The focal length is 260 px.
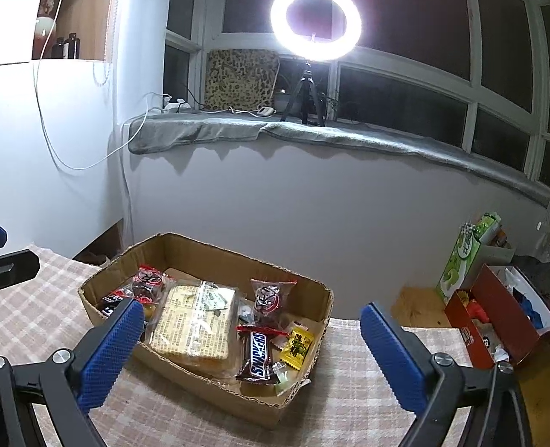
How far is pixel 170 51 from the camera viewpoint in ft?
3.200

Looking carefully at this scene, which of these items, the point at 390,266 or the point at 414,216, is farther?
the point at 390,266

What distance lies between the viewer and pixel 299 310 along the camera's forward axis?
12.72 inches

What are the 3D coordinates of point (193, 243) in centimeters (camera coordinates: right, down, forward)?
(-11.4, 2.8, 35.8)

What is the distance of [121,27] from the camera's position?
52.6 cm

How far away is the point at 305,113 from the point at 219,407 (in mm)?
760

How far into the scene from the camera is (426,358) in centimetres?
6.8

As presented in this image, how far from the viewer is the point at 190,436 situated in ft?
0.563

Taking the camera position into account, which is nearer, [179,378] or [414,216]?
[179,378]

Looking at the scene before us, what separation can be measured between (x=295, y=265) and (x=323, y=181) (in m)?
0.269

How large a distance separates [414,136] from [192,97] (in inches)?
48.26

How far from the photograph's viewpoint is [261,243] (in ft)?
2.546

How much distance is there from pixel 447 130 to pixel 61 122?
1.768m

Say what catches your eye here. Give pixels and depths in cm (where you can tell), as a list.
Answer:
- yellow sachet (298, 348): 26.7 cm
- green carton (462, 262): 66.5 cm
- ring light (314, 21)
- shallow cardboard box (205, 388): 18.1 cm
- red box (500, 320)

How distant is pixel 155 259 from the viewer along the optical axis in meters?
0.360

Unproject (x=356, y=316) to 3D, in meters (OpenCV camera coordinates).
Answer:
(0.297, 0.327, 0.866)

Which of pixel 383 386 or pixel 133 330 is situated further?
pixel 383 386

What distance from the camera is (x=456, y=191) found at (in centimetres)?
64.5
